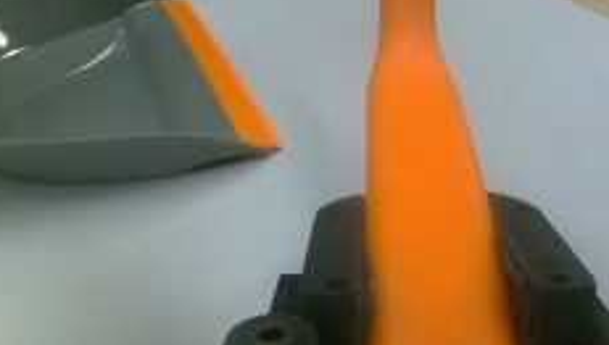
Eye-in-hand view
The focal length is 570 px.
1. What depth would a depth sensor at the camera report for the handle at (433, 291)?
[A] 5.9 inches
[B] 11.1 inches
[C] 20.9 inches
[D] 3.2 inches
[D] 3.2 inches
2. distance camera the spot at (562, 72)
[A] 10.4 inches
[B] 47.6 inches
[C] 22.3 inches
[A] 10.4 inches
3. Distance between the handle at (433, 291) and the spot at (552, 32) please
[A] 38.0 inches
[B] 19.9 inches
[C] 10.4 inches
[C] 10.4 inches
4. which one closer to camera, the spot at (88, 3) or the spot at (407, 138)?
[A] the spot at (407, 138)
[B] the spot at (88, 3)
[A] the spot at (407, 138)
